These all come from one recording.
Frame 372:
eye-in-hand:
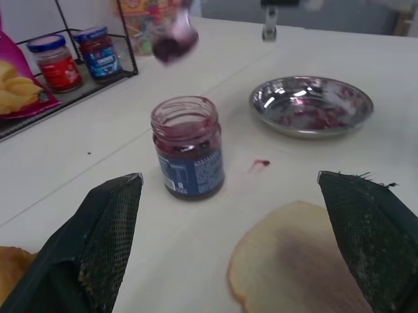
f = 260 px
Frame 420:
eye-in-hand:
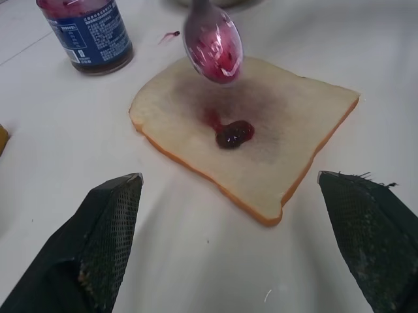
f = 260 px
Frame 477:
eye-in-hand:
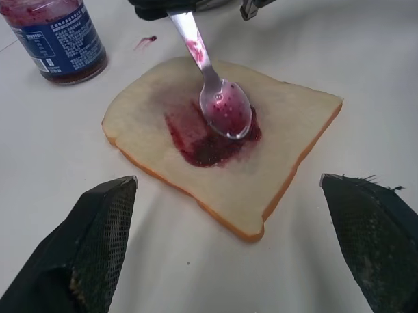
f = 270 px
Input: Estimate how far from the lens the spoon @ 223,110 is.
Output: approximately 15.7 cm
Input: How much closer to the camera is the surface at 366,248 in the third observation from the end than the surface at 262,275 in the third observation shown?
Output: 4.6 cm
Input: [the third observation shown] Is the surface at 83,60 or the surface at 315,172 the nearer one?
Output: the surface at 315,172
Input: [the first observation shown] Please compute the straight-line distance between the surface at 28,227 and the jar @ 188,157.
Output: approximately 16.0 cm
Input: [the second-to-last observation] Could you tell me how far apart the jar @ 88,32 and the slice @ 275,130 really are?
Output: approximately 16.1 cm
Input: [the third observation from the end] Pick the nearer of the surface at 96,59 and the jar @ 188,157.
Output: the jar @ 188,157
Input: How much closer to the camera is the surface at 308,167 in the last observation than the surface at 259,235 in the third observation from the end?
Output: 3.5 cm
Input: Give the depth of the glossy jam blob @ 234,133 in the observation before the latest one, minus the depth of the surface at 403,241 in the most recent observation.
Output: 9.5 cm
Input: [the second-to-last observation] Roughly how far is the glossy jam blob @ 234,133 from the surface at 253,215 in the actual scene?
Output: approximately 5.1 cm
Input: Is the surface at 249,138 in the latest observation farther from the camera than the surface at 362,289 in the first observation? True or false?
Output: true
